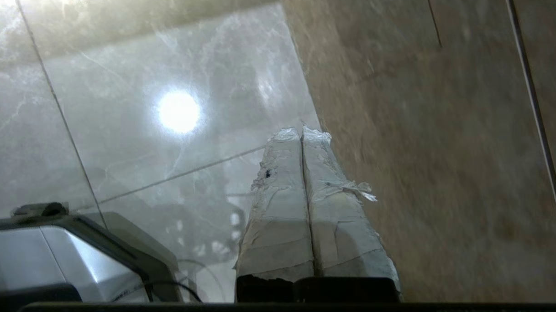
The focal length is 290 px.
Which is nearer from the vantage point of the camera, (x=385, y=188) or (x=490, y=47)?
(x=490, y=47)

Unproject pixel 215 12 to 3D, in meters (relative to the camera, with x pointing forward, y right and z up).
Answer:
(0.717, -0.155, 0.353)

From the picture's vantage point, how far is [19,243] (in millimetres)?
421

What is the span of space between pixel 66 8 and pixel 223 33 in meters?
0.35

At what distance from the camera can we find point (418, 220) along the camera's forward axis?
20.35 inches

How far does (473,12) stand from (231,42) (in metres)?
0.55

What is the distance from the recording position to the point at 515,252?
348 mm

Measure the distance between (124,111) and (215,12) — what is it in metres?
0.32

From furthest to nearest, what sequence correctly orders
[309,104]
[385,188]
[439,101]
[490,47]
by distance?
[309,104]
[385,188]
[439,101]
[490,47]

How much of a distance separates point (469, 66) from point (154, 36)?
0.65 metres

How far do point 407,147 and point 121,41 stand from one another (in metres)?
0.65

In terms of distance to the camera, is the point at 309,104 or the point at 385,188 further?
the point at 309,104

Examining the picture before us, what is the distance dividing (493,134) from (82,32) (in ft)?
2.61

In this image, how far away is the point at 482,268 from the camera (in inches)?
15.98

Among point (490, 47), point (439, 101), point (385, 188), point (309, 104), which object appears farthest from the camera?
point (309, 104)

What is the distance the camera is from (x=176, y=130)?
0.70m

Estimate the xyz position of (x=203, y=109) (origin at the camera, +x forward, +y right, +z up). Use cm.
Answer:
(71.5, -18.3, 11.3)

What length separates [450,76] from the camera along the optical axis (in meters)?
0.35

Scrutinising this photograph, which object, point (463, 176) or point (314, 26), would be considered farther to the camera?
point (314, 26)

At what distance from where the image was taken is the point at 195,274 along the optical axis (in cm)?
72.9

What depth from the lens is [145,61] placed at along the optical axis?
2.238 feet

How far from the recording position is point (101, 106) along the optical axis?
66.2 centimetres

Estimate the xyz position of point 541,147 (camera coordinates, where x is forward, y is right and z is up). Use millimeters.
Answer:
(280, 251, 8)
